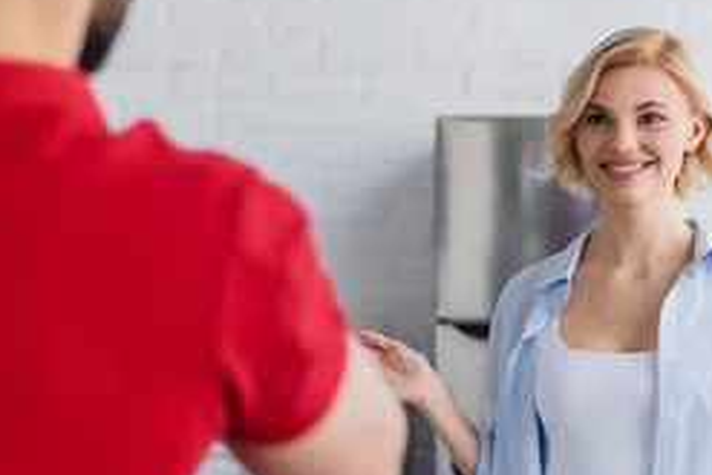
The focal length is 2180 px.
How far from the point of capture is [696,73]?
3.14 m

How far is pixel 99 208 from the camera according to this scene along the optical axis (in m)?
1.16

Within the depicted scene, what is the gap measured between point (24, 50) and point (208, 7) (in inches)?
168

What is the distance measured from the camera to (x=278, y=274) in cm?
117

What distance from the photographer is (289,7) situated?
5.42 meters

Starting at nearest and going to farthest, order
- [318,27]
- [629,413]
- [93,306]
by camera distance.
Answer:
[93,306]
[629,413]
[318,27]

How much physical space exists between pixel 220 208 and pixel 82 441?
146 millimetres

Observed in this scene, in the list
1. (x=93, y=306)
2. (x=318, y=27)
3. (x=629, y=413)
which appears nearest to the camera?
(x=93, y=306)

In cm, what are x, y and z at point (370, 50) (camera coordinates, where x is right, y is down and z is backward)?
(4, -47, -541)

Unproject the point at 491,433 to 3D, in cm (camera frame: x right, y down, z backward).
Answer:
(19, 28, -310)

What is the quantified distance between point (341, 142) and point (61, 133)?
4.25m

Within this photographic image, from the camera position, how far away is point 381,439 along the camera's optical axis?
1260 mm

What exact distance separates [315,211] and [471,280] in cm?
63

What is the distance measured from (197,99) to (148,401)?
4.33 metres

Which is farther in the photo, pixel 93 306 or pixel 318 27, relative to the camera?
pixel 318 27

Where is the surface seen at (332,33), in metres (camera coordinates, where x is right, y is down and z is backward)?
(-0.06, -0.51, -5.41)

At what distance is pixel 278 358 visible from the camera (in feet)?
3.87

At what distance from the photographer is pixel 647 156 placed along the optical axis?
3.06 m

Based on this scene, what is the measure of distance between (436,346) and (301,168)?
0.72 m

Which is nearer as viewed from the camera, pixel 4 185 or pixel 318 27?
pixel 4 185

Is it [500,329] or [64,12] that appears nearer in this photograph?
[64,12]

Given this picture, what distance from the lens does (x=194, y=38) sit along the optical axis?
215 inches

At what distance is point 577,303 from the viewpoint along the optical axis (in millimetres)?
3106
